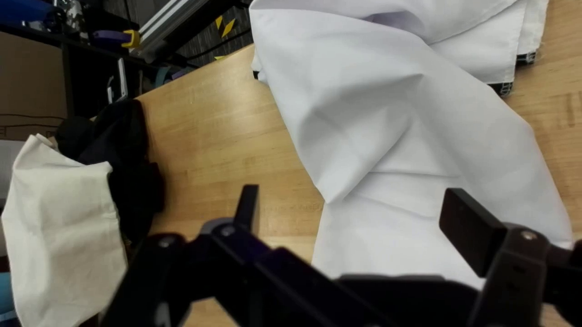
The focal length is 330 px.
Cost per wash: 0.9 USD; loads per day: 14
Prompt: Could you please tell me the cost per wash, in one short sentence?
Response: The cost per wash is 0.9 USD.

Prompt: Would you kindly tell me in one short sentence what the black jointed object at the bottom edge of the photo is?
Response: It is a gripper, with two dark fingers.

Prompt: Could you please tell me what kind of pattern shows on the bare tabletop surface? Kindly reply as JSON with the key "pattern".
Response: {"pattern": "wood grain"}

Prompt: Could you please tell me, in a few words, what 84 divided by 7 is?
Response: It is 12

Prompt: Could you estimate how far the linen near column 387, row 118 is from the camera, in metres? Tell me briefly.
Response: The camera sees the linen near column 387, row 118 at a depth of 0.305 metres.

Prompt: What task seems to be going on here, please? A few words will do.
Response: Handling or folding cloth

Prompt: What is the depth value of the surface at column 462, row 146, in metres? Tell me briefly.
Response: Looking through the camera, the surface at column 462, row 146 is about 0.242 metres away.

